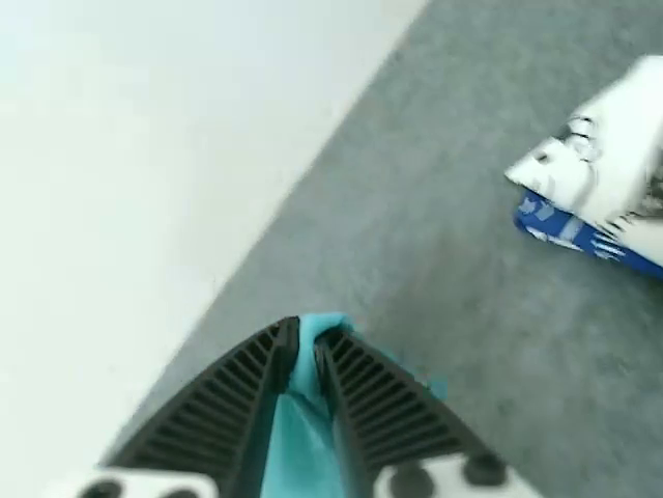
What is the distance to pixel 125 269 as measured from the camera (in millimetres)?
449

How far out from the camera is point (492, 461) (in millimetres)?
77

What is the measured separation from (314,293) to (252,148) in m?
0.18

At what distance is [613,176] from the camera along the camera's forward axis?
34.2cm

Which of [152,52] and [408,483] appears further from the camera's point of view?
[152,52]

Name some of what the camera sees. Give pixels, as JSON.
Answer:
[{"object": "teal shirt", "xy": [293, 441]}]

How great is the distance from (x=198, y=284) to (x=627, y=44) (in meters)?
0.49

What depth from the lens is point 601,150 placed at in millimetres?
356

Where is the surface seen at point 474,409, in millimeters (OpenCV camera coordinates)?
(105, 115, 340)

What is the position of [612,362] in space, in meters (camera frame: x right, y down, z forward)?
(0.191, 0.075, 0.317)

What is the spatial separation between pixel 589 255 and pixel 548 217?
0.138 ft

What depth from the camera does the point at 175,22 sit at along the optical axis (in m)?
0.42

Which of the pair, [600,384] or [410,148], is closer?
[600,384]

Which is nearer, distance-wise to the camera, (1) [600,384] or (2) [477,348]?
(1) [600,384]

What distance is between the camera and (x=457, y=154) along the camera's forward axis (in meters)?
0.47

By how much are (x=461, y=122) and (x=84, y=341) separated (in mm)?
427

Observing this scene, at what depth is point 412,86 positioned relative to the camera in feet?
1.80

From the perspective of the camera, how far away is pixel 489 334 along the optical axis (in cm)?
36.3
